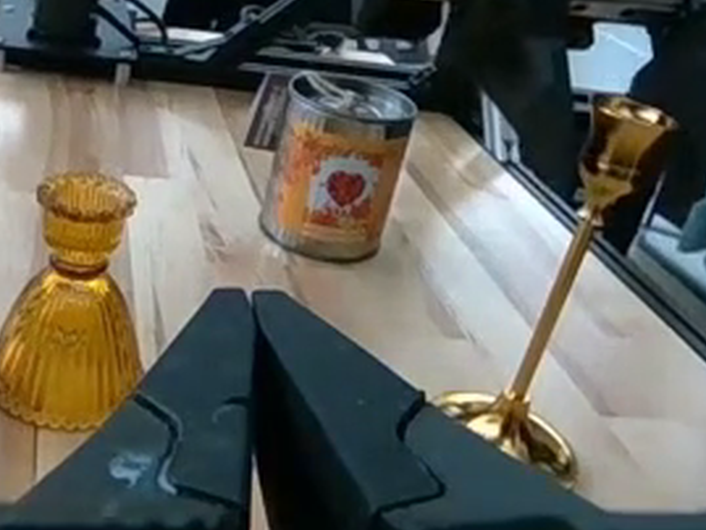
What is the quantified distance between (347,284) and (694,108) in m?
0.216

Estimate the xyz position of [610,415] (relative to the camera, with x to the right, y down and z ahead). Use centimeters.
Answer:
(12.1, 7.2, 45.6)

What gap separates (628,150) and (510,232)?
0.297 m

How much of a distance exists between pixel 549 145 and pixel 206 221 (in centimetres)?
25.4

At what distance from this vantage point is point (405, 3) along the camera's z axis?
35.0cm

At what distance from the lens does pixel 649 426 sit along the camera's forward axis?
0.457 meters

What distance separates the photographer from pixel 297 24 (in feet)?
2.542

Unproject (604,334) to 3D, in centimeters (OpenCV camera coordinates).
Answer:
(13.9, 3.8, 52.9)

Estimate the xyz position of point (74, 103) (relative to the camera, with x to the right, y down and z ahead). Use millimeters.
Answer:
(-223, -129, 650)

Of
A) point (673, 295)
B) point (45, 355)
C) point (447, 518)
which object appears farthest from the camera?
point (673, 295)

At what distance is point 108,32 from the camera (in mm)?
745

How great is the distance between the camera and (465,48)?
355 millimetres

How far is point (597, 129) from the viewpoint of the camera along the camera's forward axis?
332 mm

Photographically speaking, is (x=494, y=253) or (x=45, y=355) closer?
(x=45, y=355)

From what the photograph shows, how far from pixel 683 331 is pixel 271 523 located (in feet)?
1.622

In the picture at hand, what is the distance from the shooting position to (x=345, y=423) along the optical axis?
0.240ft

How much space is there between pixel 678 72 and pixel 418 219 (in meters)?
0.272

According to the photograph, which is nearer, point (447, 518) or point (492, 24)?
point (447, 518)

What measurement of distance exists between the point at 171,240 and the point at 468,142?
360mm

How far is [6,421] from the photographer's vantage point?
330 millimetres

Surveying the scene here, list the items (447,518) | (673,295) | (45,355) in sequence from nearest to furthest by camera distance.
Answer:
(447,518), (45,355), (673,295)

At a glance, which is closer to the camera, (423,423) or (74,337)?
(423,423)

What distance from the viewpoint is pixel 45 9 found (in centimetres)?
68.7
